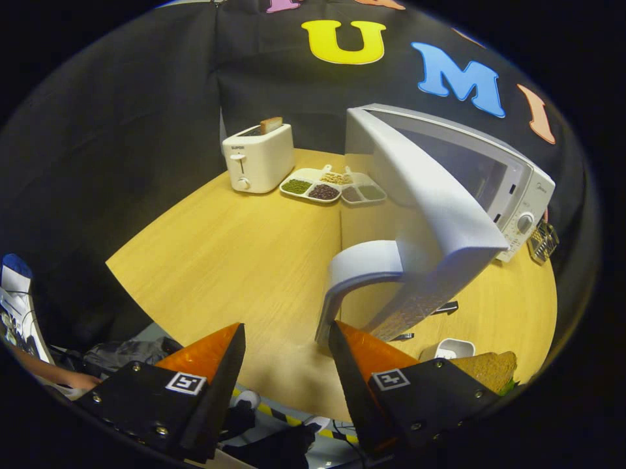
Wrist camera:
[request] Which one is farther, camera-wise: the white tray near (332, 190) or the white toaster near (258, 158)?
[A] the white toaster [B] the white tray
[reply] B
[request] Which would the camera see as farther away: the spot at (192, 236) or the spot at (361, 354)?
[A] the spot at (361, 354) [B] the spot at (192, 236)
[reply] B
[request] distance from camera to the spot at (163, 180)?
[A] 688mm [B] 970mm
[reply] A
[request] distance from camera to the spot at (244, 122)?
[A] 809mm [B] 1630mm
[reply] A
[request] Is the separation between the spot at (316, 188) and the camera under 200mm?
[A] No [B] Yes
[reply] A
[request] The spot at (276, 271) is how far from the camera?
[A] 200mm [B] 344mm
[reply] B
